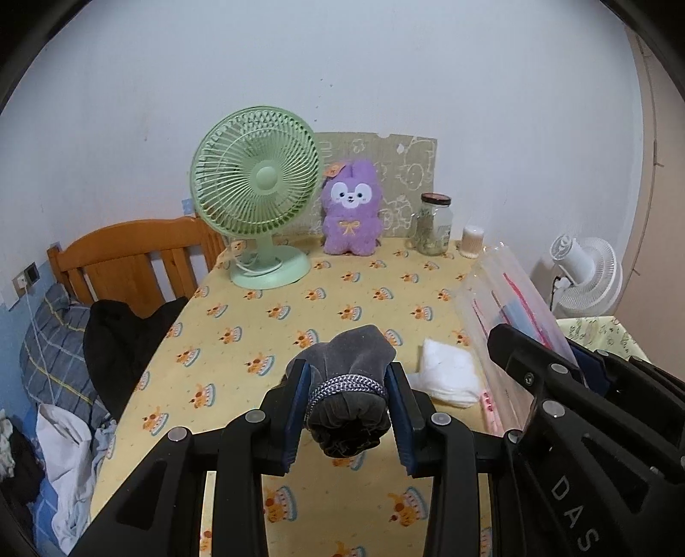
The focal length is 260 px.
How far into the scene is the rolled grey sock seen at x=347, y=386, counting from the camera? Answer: It's 3.9 inches away.
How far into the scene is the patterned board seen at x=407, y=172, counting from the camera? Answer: It's 23.5 inches away.
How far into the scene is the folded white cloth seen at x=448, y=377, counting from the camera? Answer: It's 10.4 inches away.
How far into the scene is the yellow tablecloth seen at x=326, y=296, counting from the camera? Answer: It's 18.1 inches away.
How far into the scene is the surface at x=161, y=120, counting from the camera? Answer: It's 17.7 inches away.
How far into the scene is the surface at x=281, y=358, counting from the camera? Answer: It's 13.3 inches away.
